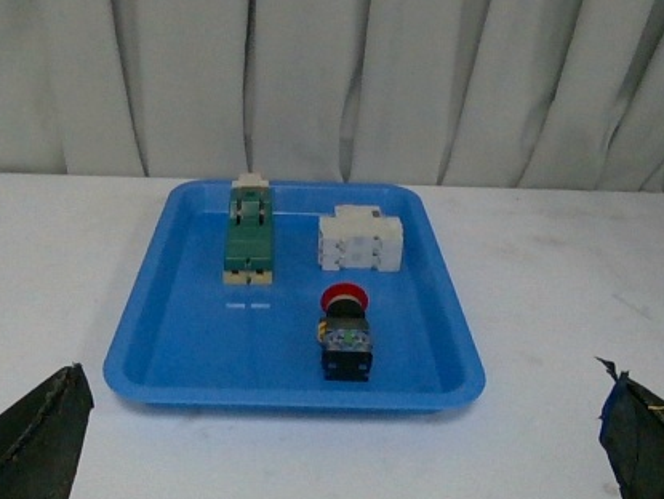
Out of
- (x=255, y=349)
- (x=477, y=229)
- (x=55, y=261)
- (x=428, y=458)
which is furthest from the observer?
(x=477, y=229)

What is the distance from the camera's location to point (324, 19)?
0.64m

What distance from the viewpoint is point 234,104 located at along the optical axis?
0.69 meters

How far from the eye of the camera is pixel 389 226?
607 millimetres

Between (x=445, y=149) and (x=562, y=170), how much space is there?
0.456ft

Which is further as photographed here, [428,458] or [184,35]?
[184,35]

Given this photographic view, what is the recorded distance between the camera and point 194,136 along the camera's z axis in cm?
71.1

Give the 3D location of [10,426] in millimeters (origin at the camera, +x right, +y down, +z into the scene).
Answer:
(-41, 23, 78)

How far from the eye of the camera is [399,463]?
423 mm

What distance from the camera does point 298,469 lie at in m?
0.41

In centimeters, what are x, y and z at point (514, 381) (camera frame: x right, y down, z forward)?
(13.7, 10.0, 49.7)

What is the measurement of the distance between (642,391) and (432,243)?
505mm

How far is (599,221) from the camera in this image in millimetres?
727

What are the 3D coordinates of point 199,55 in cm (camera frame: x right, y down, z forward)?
(-13.9, -20.3, 65.5)

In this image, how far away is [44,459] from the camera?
0.08 meters

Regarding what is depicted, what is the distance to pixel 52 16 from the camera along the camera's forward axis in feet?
2.03

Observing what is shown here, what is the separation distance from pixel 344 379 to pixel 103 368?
0.568 ft

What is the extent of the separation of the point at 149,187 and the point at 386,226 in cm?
29.8

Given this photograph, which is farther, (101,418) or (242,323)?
(242,323)

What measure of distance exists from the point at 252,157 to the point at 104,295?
0.843 ft

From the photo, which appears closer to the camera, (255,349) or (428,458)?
(428,458)

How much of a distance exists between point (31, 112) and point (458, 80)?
1.577 feet

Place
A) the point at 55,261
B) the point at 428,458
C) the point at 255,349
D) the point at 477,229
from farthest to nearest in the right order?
1. the point at 477,229
2. the point at 55,261
3. the point at 255,349
4. the point at 428,458
